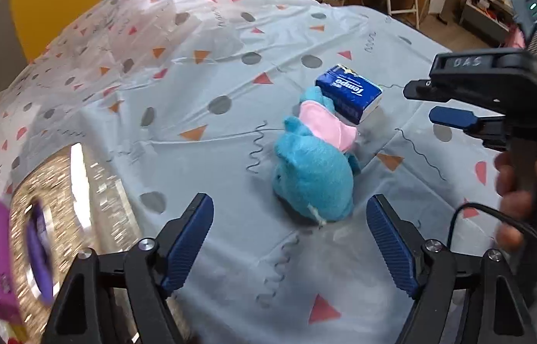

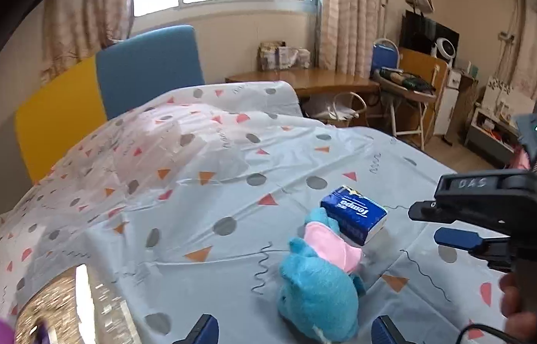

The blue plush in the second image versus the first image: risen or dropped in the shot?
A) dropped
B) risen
A
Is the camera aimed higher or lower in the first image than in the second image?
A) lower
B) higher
A
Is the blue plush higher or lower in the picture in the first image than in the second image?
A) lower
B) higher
B
